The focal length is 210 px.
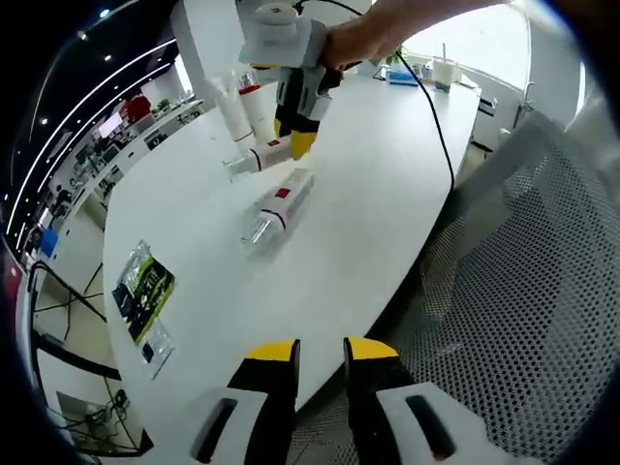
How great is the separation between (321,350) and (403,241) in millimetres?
131

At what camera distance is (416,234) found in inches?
7.87

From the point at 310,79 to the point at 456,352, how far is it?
0.28 m

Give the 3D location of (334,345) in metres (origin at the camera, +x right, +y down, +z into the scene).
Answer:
(0.012, 0.081, 0.152)

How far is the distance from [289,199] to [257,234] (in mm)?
52

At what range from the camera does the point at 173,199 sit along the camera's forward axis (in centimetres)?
32.0

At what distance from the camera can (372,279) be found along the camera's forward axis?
0.592 feet

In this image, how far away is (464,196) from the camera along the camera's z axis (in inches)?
7.96

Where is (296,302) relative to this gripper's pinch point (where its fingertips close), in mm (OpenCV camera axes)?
(-18, 1, 53)

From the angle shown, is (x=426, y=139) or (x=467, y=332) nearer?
(x=467, y=332)

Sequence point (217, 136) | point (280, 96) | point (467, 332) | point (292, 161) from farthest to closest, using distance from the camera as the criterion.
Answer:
point (217, 136), point (292, 161), point (280, 96), point (467, 332)

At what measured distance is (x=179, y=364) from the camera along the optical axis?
14.9 centimetres

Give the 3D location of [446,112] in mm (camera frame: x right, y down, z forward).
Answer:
(365, -381, 414)

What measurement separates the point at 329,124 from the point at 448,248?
35.0 centimetres

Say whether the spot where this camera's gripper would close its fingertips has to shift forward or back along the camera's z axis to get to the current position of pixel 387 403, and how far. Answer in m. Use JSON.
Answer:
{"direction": "back", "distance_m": 0.078}

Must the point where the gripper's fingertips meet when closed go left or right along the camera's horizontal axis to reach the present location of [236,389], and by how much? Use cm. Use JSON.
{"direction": "left", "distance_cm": 2.9}

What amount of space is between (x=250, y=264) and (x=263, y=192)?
11.6 centimetres

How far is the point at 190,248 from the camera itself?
23.6 centimetres

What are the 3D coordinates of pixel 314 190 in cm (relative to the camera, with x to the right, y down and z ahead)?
(-0.7, -7.1, 26.1)

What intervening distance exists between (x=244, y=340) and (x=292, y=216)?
0.14 m

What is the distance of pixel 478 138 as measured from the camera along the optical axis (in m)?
1.43

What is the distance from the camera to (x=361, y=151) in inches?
11.95

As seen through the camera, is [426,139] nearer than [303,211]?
No

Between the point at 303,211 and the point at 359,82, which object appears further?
the point at 359,82

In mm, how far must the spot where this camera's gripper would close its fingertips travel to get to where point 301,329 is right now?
46

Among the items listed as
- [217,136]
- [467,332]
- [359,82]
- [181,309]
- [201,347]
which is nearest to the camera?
[467,332]

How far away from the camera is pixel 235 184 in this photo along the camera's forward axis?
30.1 cm
